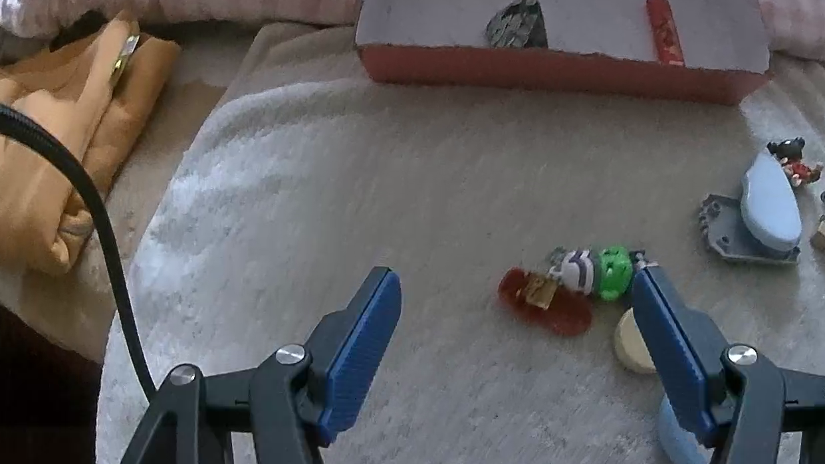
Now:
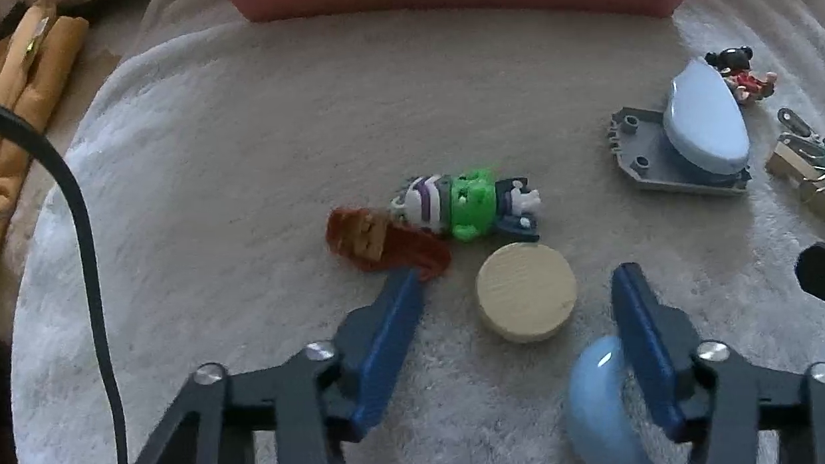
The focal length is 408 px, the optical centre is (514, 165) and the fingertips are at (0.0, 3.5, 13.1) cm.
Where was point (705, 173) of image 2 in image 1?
[769, 250]
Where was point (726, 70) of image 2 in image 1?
[784, 159]
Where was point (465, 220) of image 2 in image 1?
[610, 286]
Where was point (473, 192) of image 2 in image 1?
[618, 265]
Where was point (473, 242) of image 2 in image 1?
[614, 301]
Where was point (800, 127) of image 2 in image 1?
out of view
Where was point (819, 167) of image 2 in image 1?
out of view
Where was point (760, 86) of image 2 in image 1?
[809, 173]
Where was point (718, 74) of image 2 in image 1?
[778, 163]
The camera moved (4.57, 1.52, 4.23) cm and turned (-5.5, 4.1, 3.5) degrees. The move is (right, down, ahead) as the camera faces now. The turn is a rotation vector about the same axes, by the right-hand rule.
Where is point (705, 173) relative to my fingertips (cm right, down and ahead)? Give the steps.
Match in image 1: (769, 250)
Lens distortion: too large to triangulate
Depth ≈ 15.5 cm
Right of the camera ≈ 7.8 cm
Down from the camera ≈ 0.3 cm
From the fingertips = (right, down, depth) − fingertips = (7.8, 0.3, 15.5) − (0.0, 3.5, 13.1) = (7.8, -3.2, 2.4) cm
Would the fingertips close on that exact spot? no
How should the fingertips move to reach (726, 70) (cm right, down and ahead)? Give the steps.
Match in image 1: (784, 159)
Lens distortion: too large to triangulate
Depth ≈ 19.5 cm
Right of the camera ≈ 11.4 cm
Down from the camera ≈ -5.2 cm
From the fingertips = (right, down, depth) − fingertips = (11.4, -5.2, 19.5) − (0.0, 3.5, 13.1) = (11.4, -8.7, 6.4) cm
Would the fingertips close on that exact spot? no
